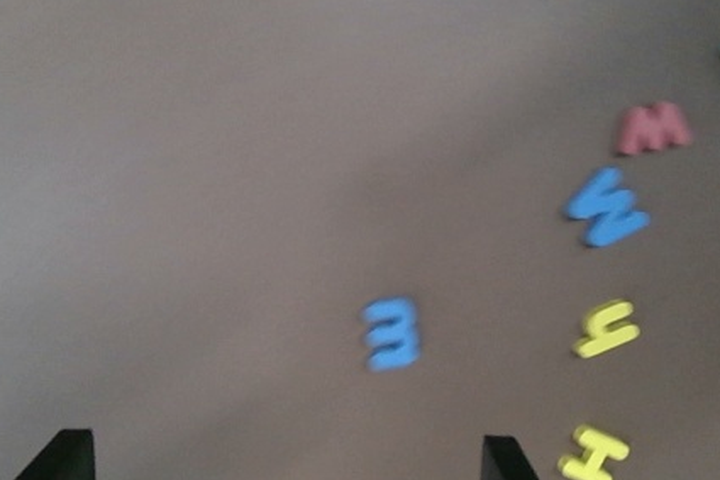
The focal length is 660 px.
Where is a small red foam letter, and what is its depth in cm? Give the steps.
Position in the image: (654, 128)
Opposite edges: (620, 133), (685, 121)
Apparent span = √((685 − 620)² + (133 − 121)²) = 66 px
Actual span ≈ 3.6 cm
Distance = focal length × actual span / apparent span = 660 × 3.6 / 66 = 36.0 cm
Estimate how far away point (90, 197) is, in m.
0.336
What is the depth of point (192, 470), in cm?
36.4
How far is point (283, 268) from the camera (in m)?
0.350
